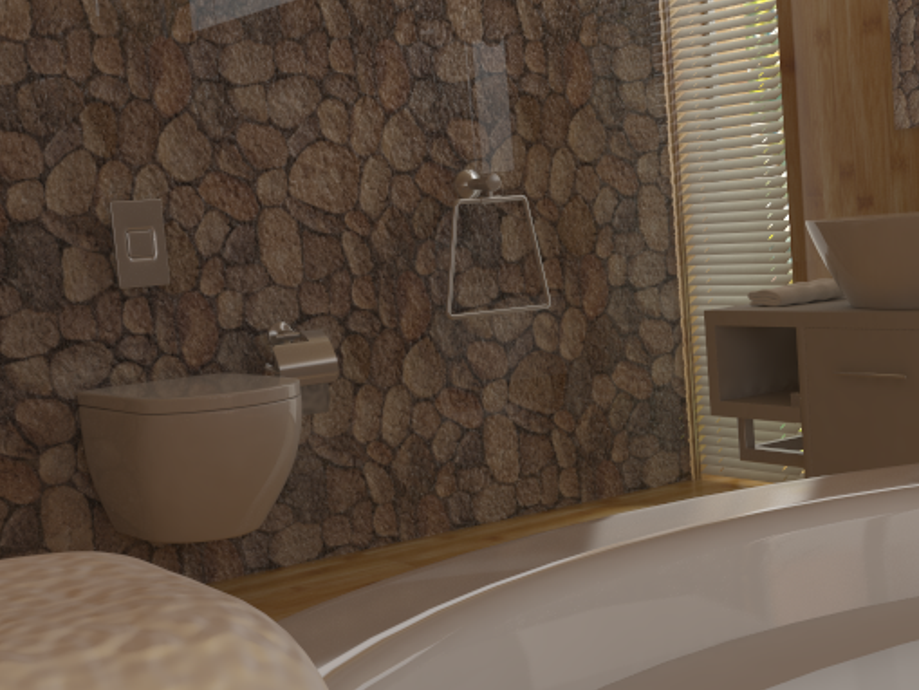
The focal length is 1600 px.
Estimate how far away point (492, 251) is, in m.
4.190
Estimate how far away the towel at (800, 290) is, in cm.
402.6
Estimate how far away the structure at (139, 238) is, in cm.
372.2
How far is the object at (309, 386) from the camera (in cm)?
390.3
